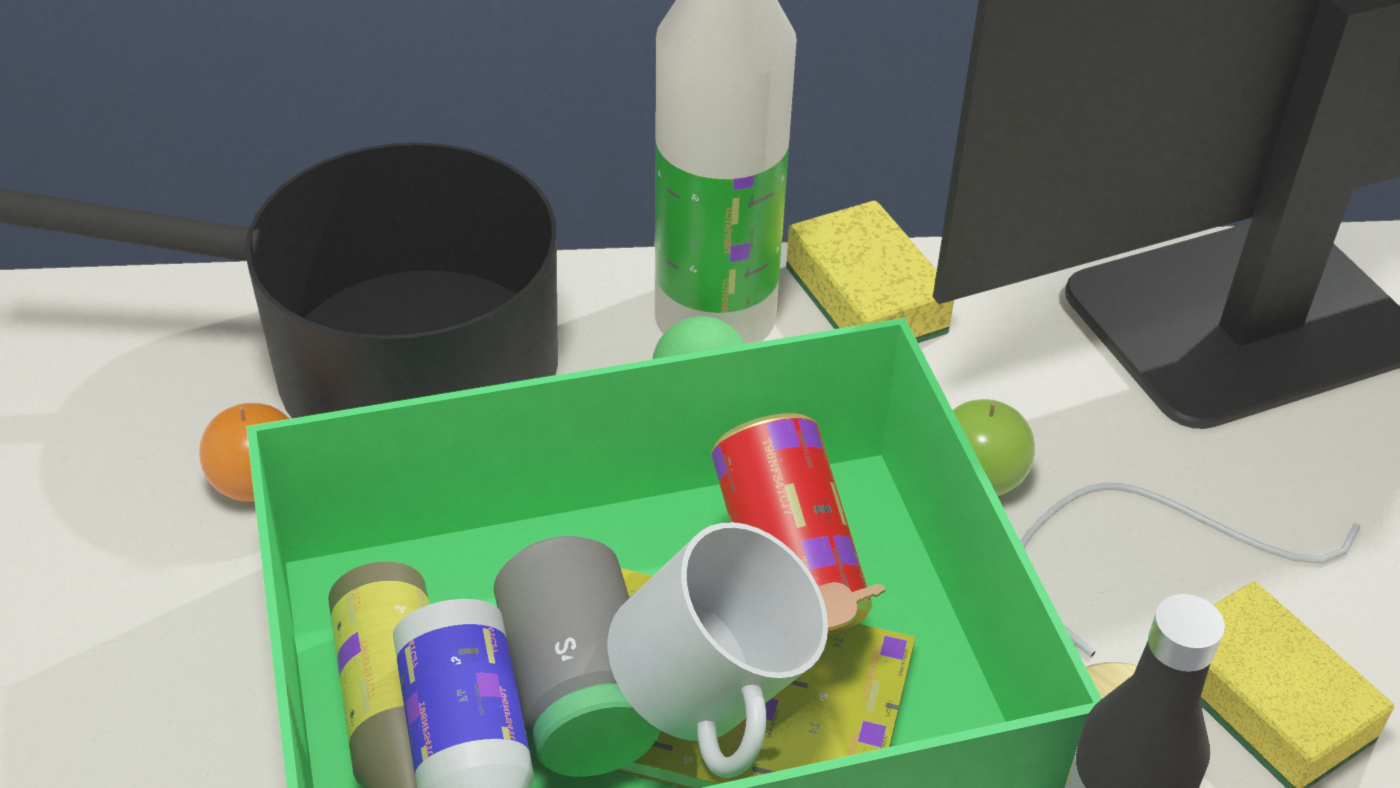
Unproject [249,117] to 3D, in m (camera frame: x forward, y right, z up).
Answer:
(1.513, -0.393, 0.241)

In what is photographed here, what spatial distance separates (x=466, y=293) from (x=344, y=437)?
0.264 m

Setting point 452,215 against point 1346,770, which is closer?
point 1346,770

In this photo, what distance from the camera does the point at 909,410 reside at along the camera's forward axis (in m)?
1.077

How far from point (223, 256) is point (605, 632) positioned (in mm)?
389

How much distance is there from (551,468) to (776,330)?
0.238m

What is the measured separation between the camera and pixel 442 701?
87.9cm

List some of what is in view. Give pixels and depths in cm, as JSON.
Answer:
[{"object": "sponge", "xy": [1288, 692], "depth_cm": 98.0}]

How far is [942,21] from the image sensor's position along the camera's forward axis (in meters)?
1.504

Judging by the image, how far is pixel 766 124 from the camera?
1.091 metres

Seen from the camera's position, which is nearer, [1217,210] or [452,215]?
[1217,210]

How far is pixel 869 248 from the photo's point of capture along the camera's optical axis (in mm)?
1244

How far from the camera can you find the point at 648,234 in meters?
1.643

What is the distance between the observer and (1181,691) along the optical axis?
30.67 inches

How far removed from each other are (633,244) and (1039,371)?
0.544 m

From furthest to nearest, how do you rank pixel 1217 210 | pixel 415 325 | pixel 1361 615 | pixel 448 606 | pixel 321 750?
pixel 415 325, pixel 1217 210, pixel 1361 615, pixel 321 750, pixel 448 606

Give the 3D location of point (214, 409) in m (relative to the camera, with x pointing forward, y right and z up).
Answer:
(1.169, -0.328, -0.010)

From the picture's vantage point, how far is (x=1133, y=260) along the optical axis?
4.227ft
